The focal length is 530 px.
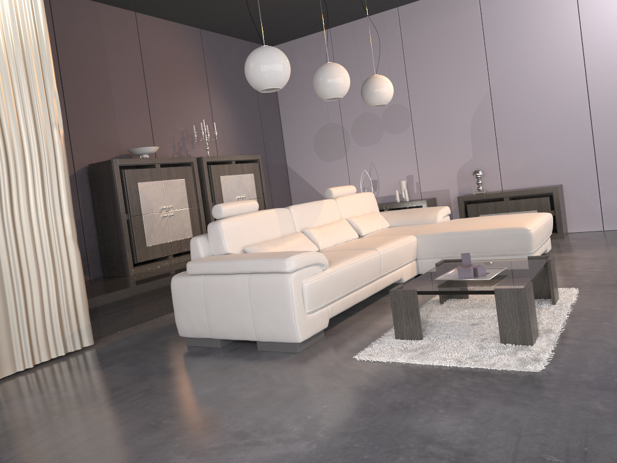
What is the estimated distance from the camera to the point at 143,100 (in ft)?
18.8

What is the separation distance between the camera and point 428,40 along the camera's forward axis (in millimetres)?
6588

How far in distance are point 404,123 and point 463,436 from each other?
5446 mm

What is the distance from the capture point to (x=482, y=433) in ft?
5.83

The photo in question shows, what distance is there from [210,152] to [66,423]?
14.7 feet

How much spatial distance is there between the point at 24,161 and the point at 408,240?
277cm

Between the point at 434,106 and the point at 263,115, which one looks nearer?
the point at 434,106

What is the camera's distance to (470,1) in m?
6.28

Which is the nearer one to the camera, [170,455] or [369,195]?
[170,455]

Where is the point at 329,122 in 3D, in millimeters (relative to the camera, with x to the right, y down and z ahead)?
(290, -1156, 7436)

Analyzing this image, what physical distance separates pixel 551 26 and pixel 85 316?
5461 millimetres

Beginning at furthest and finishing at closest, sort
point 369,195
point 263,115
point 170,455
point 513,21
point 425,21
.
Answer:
point 263,115, point 425,21, point 513,21, point 369,195, point 170,455

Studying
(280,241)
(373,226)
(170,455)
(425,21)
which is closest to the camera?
(170,455)

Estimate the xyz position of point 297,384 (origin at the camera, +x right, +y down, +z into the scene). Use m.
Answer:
(-0.05, 0.82, 2.44)

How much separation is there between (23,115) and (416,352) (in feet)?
9.13

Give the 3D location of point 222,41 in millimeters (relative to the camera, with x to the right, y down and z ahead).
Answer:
(-1120, -2112, 6910)

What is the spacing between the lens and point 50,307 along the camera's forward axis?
11.2 feet

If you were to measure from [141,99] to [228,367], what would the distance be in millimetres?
3756

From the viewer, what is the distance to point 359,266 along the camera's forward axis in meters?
3.46

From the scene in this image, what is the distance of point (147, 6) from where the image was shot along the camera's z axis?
5638 mm

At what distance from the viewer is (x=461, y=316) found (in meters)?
3.14

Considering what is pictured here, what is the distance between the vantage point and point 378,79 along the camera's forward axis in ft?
16.1

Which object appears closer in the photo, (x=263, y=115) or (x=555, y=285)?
(x=555, y=285)
